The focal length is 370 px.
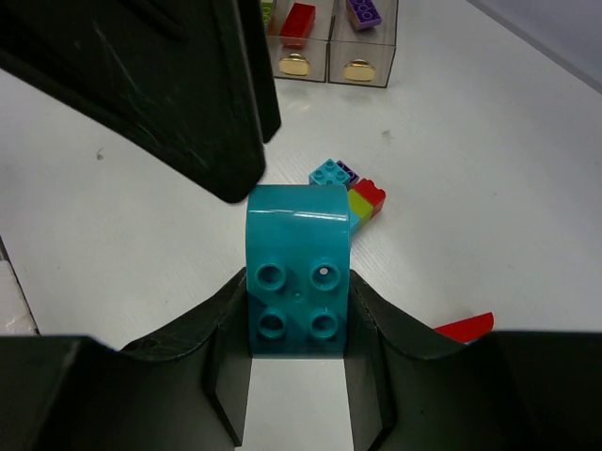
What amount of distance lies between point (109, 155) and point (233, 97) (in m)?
0.444

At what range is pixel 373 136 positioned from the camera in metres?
0.451

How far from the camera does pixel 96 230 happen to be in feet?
1.362

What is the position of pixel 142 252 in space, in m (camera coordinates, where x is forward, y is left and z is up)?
(0.402, 0.169, -0.031)

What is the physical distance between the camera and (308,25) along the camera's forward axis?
1.663ft

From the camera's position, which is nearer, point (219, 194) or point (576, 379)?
point (576, 379)

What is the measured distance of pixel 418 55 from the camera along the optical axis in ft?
1.655

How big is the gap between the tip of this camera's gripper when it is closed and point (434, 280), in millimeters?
267

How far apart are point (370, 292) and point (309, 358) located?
1.19 inches

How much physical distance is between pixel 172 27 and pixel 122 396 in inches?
2.52

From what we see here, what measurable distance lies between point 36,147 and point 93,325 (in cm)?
25.7

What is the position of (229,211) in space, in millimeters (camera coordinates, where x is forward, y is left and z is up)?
(417, 77, 14)

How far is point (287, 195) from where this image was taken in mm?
119

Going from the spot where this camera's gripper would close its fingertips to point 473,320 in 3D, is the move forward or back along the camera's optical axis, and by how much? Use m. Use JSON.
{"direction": "forward", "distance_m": 0.179}

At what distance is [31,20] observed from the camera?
68 mm

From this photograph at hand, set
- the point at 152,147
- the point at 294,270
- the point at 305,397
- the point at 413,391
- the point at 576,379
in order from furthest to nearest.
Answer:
the point at 305,397
the point at 294,270
the point at 152,147
the point at 413,391
the point at 576,379

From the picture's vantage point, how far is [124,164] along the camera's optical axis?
17.74 inches

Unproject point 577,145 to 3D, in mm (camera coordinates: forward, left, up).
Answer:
(434, -331, 93)

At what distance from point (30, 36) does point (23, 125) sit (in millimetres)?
528

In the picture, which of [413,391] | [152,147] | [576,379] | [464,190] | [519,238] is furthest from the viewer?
[464,190]

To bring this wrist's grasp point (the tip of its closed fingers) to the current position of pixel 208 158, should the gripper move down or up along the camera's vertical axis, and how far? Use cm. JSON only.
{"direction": "up", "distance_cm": 3.5}

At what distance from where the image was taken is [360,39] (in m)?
0.519

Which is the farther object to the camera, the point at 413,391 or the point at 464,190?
the point at 464,190

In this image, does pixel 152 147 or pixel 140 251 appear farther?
pixel 140 251

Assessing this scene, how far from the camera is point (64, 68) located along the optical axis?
7.1 cm

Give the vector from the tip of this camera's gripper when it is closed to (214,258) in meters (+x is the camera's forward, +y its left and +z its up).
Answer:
(0.246, 0.088, -0.016)

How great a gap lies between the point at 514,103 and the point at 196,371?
1.727 feet
